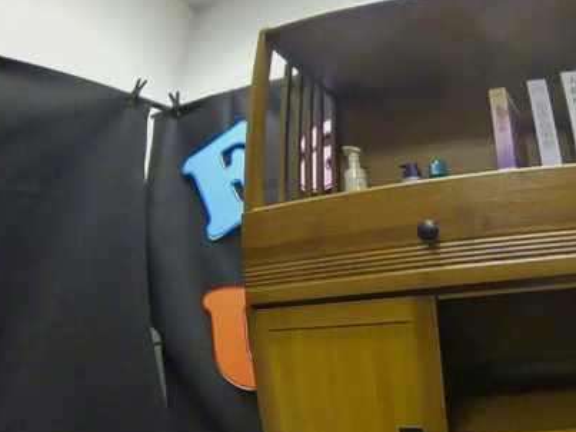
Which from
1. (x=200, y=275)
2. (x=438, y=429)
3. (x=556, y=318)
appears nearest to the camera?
(x=438, y=429)

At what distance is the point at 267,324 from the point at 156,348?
761 mm

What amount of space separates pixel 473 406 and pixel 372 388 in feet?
0.730

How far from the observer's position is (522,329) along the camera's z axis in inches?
29.05

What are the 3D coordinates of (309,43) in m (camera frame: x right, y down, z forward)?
(0.012, -0.365, 0.810)

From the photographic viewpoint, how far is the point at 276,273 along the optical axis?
60.6cm

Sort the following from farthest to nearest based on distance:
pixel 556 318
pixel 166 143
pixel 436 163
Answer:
pixel 166 143, pixel 436 163, pixel 556 318

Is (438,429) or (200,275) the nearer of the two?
(438,429)

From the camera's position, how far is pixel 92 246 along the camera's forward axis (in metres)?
1.156

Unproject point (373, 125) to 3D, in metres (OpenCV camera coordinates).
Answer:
(0.175, -0.229, 0.986)

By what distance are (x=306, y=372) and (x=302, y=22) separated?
0.645 m

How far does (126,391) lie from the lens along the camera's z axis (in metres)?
1.087

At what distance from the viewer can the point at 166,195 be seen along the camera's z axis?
134.0 cm

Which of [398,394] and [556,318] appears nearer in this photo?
[398,394]

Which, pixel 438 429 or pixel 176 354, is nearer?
pixel 438 429

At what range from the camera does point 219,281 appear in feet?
3.920

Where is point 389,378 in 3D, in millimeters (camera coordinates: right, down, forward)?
(115, 220, 504)

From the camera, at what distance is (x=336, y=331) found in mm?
549

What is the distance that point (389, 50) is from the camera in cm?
80.6

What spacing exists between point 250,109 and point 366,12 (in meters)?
0.265

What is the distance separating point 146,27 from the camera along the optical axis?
189.9 centimetres

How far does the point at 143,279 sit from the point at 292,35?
2.709 feet

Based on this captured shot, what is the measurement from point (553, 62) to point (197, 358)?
114.1 centimetres
